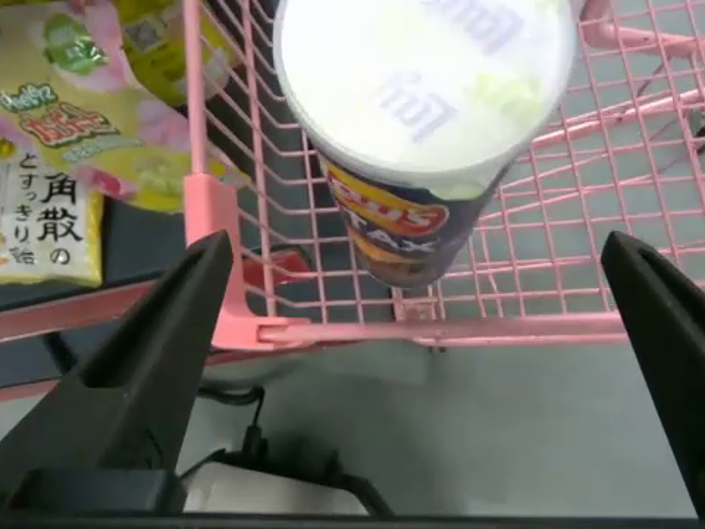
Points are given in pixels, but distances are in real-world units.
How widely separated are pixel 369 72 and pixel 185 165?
31.7cm

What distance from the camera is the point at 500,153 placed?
96 mm

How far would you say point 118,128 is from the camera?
0.339 meters

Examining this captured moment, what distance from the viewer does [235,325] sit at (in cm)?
19.8

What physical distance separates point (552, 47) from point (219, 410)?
3.257ft

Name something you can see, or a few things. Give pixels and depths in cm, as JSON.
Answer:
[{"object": "blue chip can", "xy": [416, 88], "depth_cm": 10.0}]

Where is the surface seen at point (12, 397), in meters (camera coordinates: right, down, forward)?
(-0.701, 0.275, 1.024)

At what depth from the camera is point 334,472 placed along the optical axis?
91.7 cm

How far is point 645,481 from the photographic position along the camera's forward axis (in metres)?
0.788

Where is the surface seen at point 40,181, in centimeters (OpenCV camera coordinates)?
(-30.5, -8.1, 48.4)

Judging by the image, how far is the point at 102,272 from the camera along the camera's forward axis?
478 millimetres

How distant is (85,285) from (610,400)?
0.790 m

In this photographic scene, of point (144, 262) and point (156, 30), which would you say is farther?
point (144, 262)

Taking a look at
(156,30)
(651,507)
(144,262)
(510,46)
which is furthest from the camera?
(651,507)

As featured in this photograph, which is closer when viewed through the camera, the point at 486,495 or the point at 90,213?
the point at 90,213

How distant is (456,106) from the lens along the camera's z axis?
0.099 metres

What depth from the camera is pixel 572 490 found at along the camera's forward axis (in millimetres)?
814
